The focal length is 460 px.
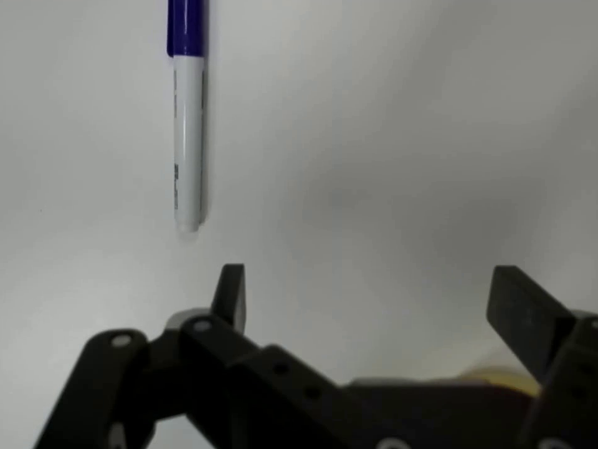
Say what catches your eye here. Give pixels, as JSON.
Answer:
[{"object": "cup", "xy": [507, 378]}]

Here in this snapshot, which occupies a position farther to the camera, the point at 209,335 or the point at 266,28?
the point at 266,28

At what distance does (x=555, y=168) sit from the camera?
254 millimetres

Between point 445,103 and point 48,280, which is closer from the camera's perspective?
point 445,103

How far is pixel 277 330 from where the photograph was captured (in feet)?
0.944

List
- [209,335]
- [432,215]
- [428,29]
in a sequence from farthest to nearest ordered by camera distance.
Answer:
1. [432,215]
2. [428,29]
3. [209,335]

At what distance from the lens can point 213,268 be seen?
0.911ft

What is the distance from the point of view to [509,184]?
0.845ft

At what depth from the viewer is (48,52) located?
0.805 ft

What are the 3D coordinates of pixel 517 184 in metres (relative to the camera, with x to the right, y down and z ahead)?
(0.121, -0.022, 0.258)

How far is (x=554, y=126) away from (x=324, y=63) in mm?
127

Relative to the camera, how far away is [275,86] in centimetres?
24.7

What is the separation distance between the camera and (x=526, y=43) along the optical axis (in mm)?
238

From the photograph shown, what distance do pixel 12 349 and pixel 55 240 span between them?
0.087 meters

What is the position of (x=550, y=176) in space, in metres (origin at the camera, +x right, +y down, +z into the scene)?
(0.138, -0.026, 0.256)

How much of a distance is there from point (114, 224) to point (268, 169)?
9.9cm

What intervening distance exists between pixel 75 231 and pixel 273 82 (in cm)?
14.9

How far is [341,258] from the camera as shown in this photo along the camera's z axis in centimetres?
27.3
